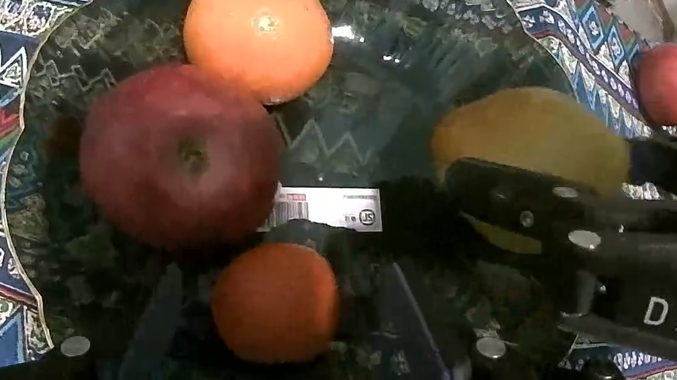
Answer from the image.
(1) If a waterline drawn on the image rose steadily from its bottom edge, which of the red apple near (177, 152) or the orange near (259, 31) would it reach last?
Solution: the orange
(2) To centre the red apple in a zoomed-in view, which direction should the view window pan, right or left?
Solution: left
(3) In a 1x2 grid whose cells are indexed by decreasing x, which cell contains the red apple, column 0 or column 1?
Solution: column 1
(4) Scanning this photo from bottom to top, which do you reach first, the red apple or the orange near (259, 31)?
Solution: the red apple
